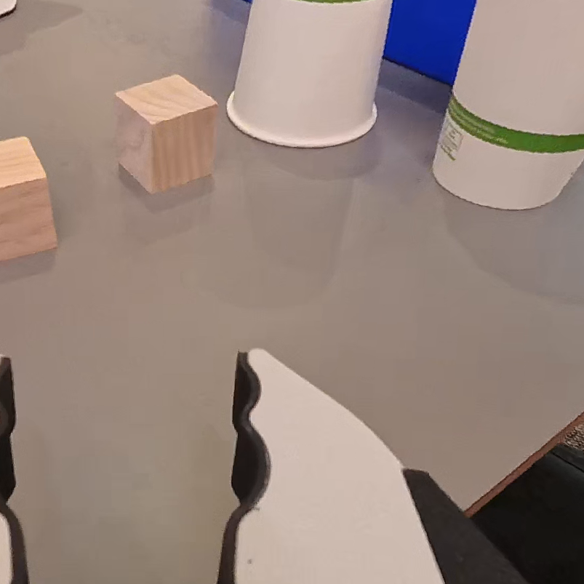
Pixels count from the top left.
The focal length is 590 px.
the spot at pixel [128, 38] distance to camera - 46.0 centimetres
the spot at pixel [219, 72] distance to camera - 43.2 centimetres
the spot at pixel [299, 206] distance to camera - 32.5 centimetres
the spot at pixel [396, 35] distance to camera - 45.0 centimetres
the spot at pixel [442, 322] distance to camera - 27.4 centimetres
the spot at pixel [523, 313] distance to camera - 28.5 centimetres
